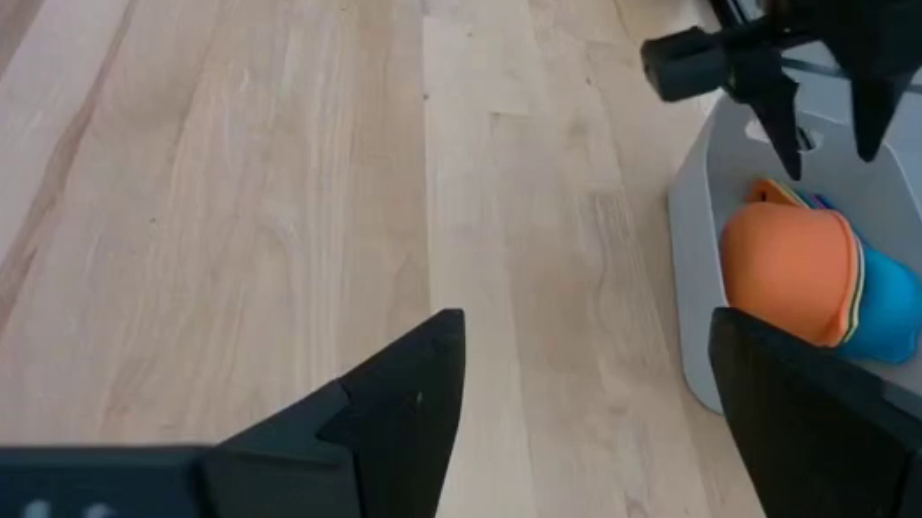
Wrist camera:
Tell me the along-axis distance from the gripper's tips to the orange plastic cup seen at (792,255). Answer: 19.2 centimetres in the pointing direction.
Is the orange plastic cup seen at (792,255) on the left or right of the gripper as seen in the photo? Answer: That's right.
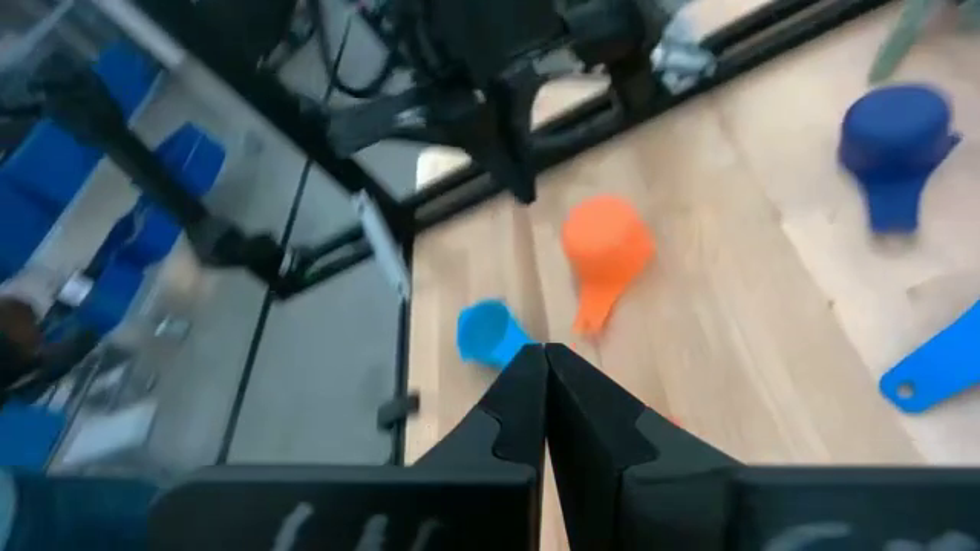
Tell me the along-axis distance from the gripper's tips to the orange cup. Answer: 35.6 centimetres in the pointing direction.
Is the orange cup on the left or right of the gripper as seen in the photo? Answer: That's right.
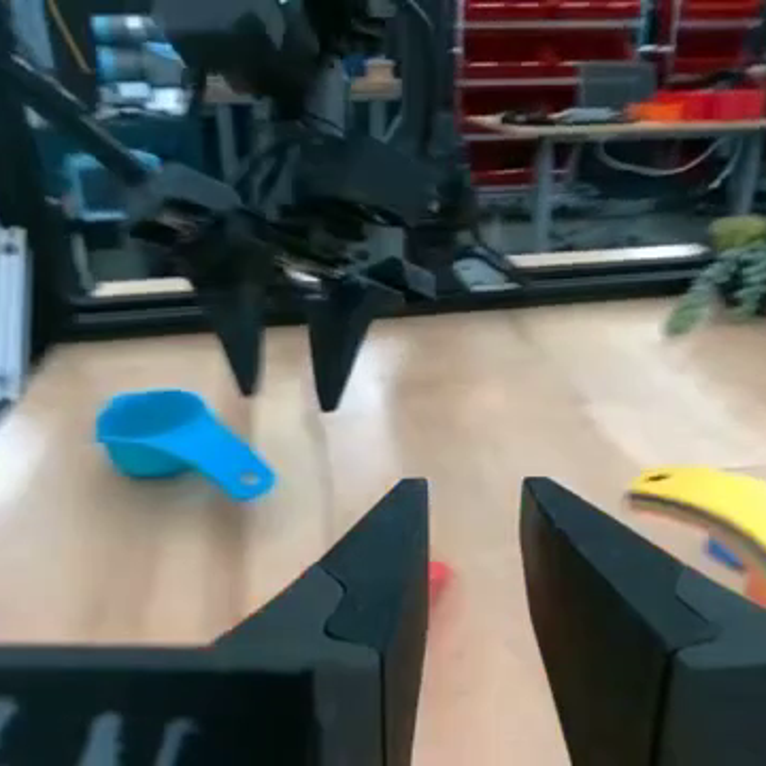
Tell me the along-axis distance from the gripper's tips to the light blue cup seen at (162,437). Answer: 26.7 centimetres in the pointing direction.
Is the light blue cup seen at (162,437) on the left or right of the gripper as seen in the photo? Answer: That's left.
